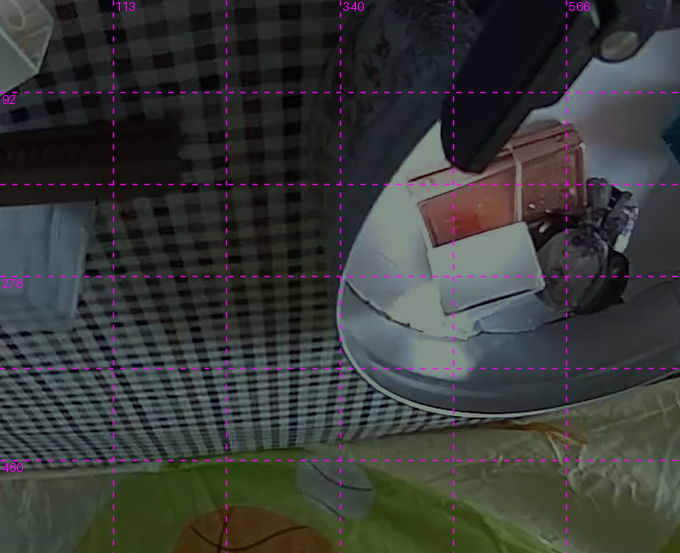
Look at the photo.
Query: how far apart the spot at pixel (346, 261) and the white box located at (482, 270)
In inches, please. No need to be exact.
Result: 3 in
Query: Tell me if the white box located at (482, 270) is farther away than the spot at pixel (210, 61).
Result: yes
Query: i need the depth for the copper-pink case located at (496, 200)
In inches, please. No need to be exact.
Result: 9 in
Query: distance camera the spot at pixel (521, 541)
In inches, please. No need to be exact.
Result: 17 in
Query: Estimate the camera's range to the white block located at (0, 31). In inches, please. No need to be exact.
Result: 5 in
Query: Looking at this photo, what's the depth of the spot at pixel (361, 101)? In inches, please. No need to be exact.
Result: 6 in
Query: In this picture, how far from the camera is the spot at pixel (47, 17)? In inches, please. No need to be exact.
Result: 6 in
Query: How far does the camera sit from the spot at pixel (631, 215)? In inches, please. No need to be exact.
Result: 9 in
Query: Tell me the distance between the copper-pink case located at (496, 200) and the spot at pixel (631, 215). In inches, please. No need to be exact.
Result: 3 in
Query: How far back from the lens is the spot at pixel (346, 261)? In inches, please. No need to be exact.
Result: 7 in
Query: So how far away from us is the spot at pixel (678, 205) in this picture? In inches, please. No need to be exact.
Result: 11 in
